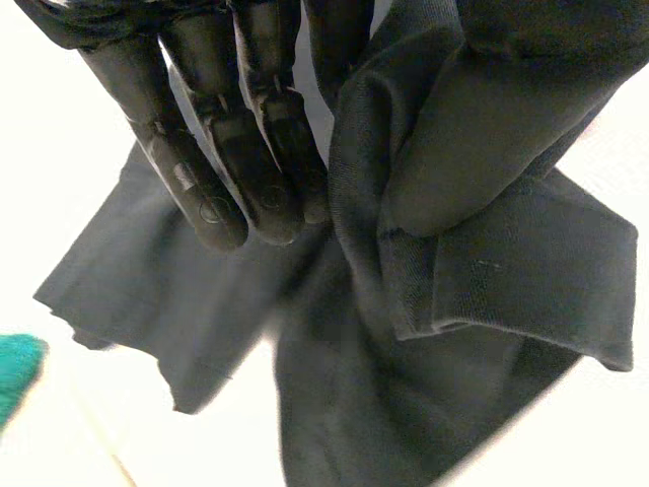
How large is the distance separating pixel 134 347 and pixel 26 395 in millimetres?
107

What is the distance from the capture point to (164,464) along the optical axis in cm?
23.4

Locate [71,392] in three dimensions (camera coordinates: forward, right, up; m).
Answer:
(0.285, -0.183, -0.105)

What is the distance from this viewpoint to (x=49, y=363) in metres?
0.303

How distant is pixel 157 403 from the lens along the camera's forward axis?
25.5 centimetres

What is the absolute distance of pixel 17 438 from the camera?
28.5 centimetres

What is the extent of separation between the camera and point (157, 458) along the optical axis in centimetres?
23.7

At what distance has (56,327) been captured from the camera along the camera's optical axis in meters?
0.317

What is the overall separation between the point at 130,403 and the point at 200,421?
57mm

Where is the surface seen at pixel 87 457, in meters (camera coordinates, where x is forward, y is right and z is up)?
(0.253, -0.153, -0.135)

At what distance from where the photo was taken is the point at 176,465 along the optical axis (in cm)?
23.2

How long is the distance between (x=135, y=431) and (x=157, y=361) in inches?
1.73

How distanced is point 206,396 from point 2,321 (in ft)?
0.766

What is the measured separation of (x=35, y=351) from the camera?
306 mm

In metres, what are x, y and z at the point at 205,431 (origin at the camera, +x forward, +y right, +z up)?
(0.237, -0.072, -0.111)

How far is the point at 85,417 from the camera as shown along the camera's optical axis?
0.883 feet
